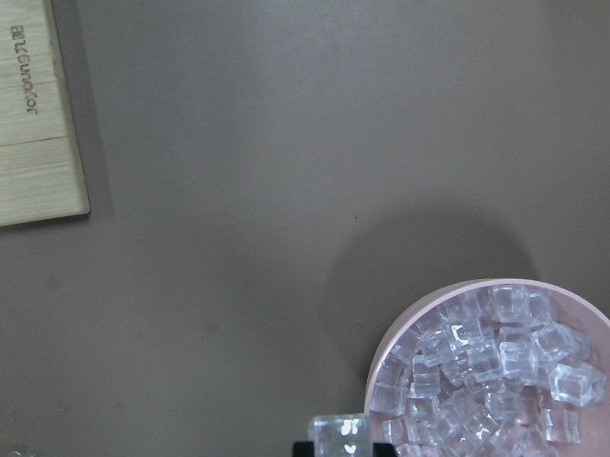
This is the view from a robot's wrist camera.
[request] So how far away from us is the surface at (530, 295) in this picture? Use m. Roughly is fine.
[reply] 0.31 meters
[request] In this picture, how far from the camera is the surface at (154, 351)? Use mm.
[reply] 394 millimeters
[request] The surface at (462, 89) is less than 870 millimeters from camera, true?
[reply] yes
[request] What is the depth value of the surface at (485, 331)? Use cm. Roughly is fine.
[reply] 33 centimeters
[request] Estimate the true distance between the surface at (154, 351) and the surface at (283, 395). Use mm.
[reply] 122 millimeters
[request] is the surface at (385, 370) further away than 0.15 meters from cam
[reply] yes
